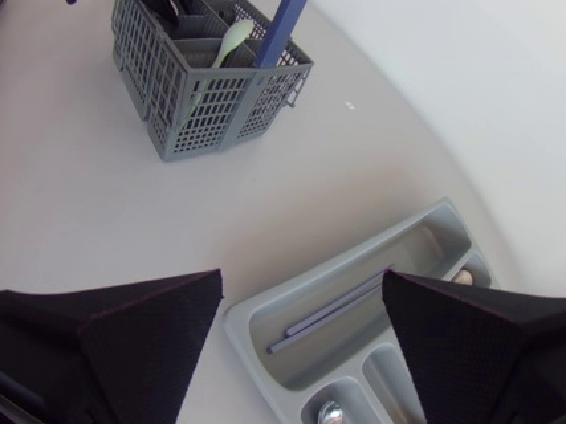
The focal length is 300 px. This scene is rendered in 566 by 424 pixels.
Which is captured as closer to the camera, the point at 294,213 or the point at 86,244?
the point at 86,244

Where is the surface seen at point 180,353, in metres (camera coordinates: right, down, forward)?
(-0.031, 0.042, 0.079)

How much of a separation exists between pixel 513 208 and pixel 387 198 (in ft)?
1.330

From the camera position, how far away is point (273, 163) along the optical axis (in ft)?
1.175

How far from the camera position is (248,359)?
7.80 inches

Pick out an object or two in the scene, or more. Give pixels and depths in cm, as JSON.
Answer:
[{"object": "thin knife", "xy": [325, 319], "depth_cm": 27.4}, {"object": "basket", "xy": [206, 82], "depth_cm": 21.7}]

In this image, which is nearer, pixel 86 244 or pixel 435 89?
pixel 86 244

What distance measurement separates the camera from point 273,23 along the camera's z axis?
8.04 inches

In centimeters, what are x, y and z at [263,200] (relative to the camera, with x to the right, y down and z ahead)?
(-2.1, -1.2, 32.2)

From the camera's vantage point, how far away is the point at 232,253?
27.5cm

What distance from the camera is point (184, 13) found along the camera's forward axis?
253mm

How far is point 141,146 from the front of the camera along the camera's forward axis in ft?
0.935

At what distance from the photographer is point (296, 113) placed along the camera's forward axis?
434 millimetres

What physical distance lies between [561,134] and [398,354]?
603mm

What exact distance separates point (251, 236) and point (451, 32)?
0.681m

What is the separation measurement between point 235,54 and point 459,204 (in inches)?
20.19

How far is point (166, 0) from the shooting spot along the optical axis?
0.212 metres

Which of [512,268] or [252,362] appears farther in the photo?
[512,268]
